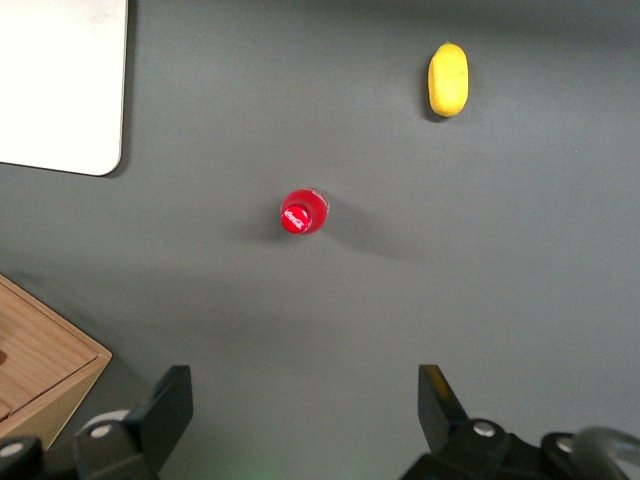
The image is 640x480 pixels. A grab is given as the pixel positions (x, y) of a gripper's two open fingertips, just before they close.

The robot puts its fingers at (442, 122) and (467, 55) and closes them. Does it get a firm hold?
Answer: Yes

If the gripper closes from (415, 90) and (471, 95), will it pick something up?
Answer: Yes

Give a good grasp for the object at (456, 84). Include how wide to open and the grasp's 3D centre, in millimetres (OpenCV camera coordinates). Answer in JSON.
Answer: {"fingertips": [[421, 110], [469, 62]], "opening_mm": 83, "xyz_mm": [156, -199, 496]}

